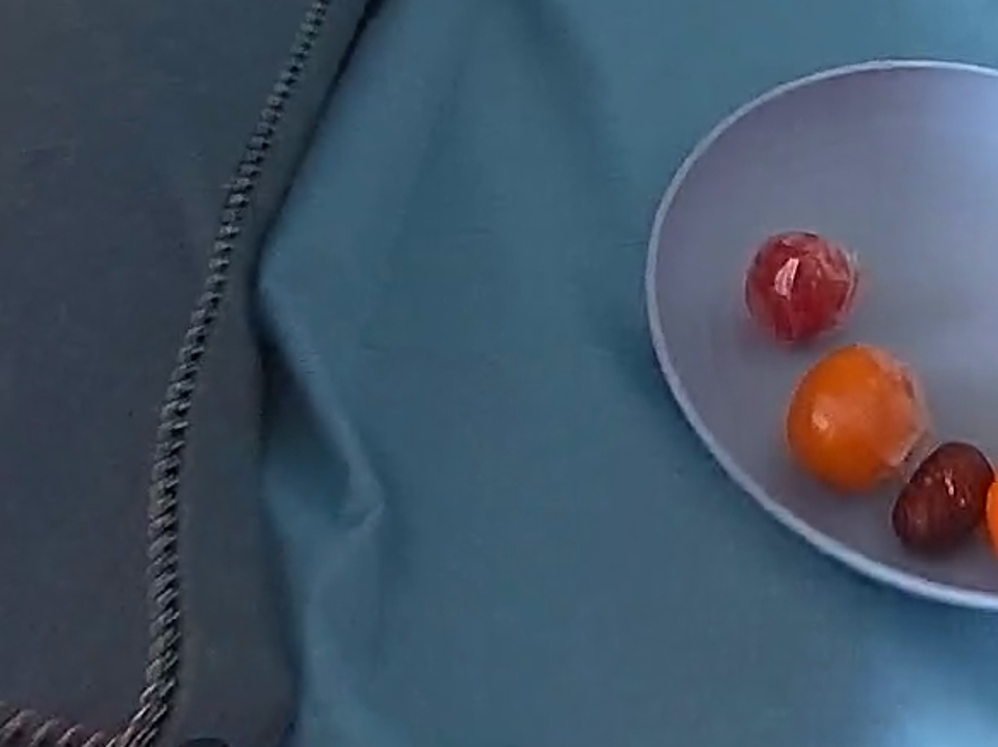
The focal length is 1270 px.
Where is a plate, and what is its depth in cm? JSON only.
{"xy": [942, 174], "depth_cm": 40.1}
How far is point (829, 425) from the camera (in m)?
0.327
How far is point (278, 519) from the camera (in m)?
0.319
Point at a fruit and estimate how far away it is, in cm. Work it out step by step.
Pixel: (857, 422)
Endpoints: (816, 476), (896, 359)
Apparent size = sqrt((896 - 816)**2 + (476 - 359)**2) = 142 px
Physical size ~ 3.8 cm
Depth = focal length * physical size / apparent size = 1270 * 3.8 / 142 = 34.0 cm
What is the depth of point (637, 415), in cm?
35.4
